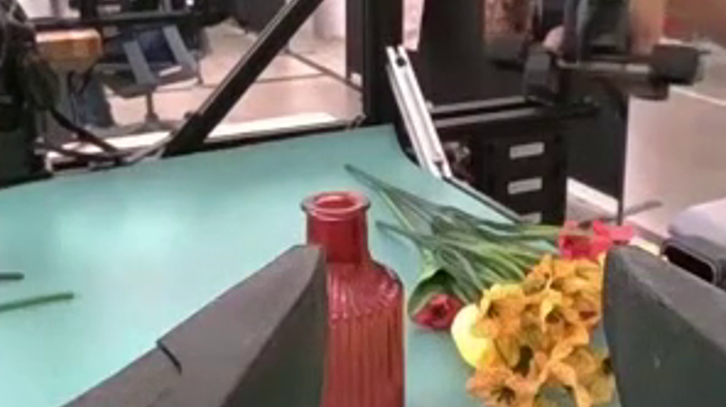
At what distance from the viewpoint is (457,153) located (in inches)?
34.22

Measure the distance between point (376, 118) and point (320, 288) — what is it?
0.75 metres

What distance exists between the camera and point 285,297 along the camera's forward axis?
0.09 metres

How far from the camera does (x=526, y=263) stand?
0.50 metres

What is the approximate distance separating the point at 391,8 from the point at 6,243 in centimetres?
41.8

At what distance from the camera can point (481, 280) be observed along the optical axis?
0.49 meters

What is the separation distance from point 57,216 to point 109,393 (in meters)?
0.64

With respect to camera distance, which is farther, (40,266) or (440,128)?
(440,128)

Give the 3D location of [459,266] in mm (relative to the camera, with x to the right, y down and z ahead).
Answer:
(63, 40, 514)

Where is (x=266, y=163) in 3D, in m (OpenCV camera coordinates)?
(-0.093, -0.041, 0.783)

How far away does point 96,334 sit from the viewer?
49.3cm

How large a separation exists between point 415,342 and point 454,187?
0.26 meters

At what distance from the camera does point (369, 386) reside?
0.35 m

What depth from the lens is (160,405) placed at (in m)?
0.07

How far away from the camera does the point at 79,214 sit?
2.188 feet

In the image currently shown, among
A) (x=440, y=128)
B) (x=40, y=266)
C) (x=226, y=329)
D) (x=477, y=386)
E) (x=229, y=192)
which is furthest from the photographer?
(x=440, y=128)

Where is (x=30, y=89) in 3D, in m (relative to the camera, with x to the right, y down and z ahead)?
(-0.284, -0.099, 0.690)

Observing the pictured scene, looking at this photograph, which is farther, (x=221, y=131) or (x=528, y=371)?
(x=221, y=131)

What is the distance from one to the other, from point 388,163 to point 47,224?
0.31m

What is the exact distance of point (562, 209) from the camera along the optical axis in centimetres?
96.4

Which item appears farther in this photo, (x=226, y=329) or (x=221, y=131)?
(x=221, y=131)

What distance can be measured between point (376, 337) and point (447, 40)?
132.72 inches

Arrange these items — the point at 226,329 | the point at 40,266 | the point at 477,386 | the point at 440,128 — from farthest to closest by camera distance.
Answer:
the point at 440,128 → the point at 40,266 → the point at 477,386 → the point at 226,329
